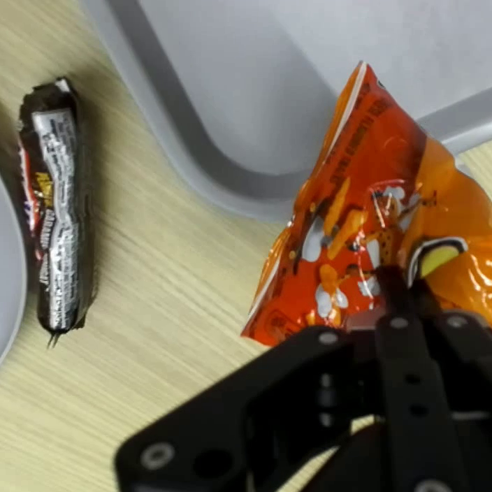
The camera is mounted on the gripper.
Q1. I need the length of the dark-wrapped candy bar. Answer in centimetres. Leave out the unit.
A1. 12.5

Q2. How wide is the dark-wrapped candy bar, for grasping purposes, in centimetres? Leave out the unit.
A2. 3.3

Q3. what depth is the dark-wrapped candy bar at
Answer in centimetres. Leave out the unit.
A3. 24.4

